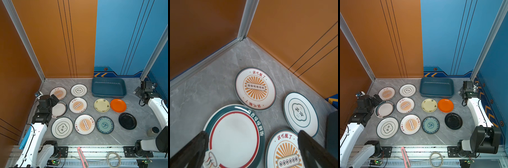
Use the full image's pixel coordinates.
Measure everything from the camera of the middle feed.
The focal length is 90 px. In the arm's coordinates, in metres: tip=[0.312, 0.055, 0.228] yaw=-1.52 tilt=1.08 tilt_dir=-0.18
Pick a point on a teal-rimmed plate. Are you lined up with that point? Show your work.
Teal-rimmed plate: at (235, 130)
Where the gripper would land, going straight down: (220, 143)
Error right in the picture ~ 0.038 m
Error up in the picture ~ 0.031 m
Picture right, in the arm's axes = (cos(yaw), sin(yaw)) = (cos(-1.52), sin(-1.52)) = (0.051, -0.999)
Picture up, in the arm's axes = (-sin(yaw), cos(yaw)) = (0.999, 0.051)
Move = error right * picture right + error up * picture up = 0.038 * (0.051, -0.999) + 0.031 * (0.999, 0.051) = (0.033, -0.036) m
Goal = tip + move = (0.312, 0.055) + (0.033, -0.036) = (0.345, 0.019) m
Distance to move = sqrt(0.033**2 + (-0.036)**2) = 0.049 m
Lined up (within 0.02 m)? 0.049 >= 0.02, so no
